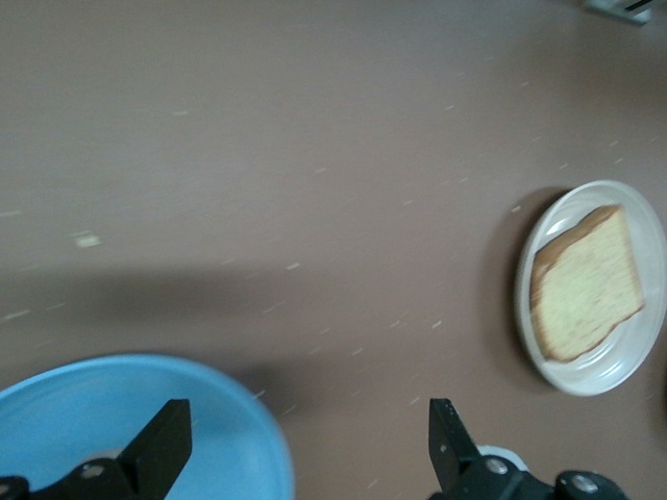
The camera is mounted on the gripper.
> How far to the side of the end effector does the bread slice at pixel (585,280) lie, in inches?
Estimate: 9.7 in right.
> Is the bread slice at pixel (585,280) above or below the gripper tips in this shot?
In the shot, the bread slice at pixel (585,280) is above the gripper tips.
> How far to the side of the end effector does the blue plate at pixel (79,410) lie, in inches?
Estimate: 5.3 in left.
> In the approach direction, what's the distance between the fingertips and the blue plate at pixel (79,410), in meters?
0.060 m.
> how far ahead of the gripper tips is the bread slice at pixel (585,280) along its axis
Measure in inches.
8.6 in more.
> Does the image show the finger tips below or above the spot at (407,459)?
In the image, the finger tips are above the spot at (407,459).
